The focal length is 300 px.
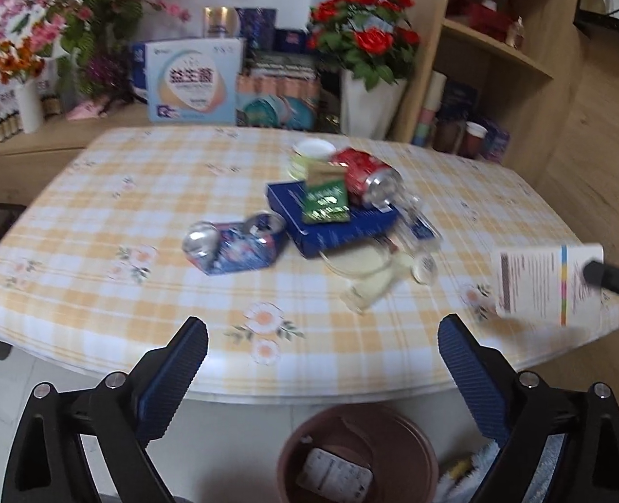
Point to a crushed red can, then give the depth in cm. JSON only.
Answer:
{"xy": [364, 183], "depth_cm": 36.6}

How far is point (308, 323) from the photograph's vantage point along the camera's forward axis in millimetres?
305

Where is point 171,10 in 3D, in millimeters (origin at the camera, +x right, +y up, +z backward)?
(-436, 725, -620)

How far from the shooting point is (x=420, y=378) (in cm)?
27.9

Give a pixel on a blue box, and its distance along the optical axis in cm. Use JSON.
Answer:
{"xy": [352, 229], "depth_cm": 36.4}

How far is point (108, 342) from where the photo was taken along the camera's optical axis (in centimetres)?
24.7

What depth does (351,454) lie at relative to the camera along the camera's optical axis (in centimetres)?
58.4

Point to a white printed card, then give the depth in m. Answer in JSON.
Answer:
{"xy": [542, 285], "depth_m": 0.194}

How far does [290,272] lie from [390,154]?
0.444m

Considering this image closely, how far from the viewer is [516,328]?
0.321 metres

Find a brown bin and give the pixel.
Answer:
(289, 484)

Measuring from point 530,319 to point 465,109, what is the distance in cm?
97.7

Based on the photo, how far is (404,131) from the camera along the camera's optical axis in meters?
0.710

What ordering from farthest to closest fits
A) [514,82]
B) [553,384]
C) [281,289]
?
[514,82] → [553,384] → [281,289]

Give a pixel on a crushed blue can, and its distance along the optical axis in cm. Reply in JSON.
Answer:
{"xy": [235, 246], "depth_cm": 35.7}

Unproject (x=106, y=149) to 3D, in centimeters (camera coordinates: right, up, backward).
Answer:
(-45.6, 21.9, -52.9)

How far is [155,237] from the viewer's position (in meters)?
0.362

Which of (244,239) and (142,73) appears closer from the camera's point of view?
(244,239)

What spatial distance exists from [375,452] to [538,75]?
1125 millimetres

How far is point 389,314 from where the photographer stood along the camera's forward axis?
325 millimetres

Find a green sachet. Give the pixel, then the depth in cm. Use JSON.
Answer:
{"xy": [325, 202], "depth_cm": 35.8}

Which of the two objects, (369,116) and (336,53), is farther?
(369,116)

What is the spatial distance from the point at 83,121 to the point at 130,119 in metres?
0.211
